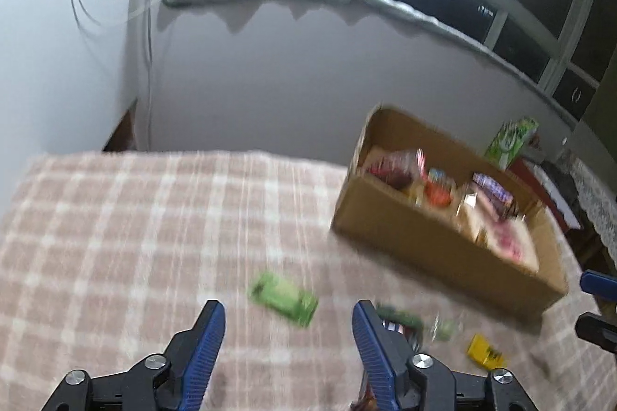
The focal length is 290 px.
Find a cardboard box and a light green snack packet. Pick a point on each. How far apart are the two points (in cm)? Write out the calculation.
Cardboard box: pixel (373, 213), depth: about 21.5 cm
Light green snack packet: pixel (272, 291), depth: about 19.7 cm
Offset in the image plane: about 9.5 cm
Depth offset = 21.5 - 19.7 = 1.8 cm
Distance = sqrt(offset in the image plane^2 + depth offset^2) = sqrt(9.5^2 + 1.8^2) = 9.7 cm
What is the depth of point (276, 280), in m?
0.21
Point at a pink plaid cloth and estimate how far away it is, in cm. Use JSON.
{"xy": [109, 253], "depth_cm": 18.9}
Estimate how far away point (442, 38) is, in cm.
52.7
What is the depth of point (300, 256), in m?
0.23
